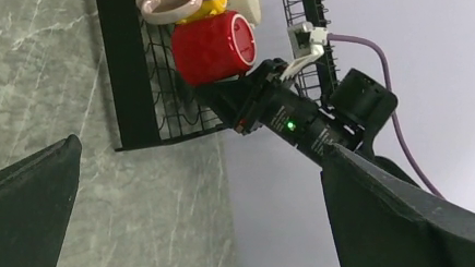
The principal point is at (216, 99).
Express the red cup's location in a fingertip-centered frame whose axes match the camera (x forward, y left, z up). Units: meters.
(0.390, -0.003, 0.082)
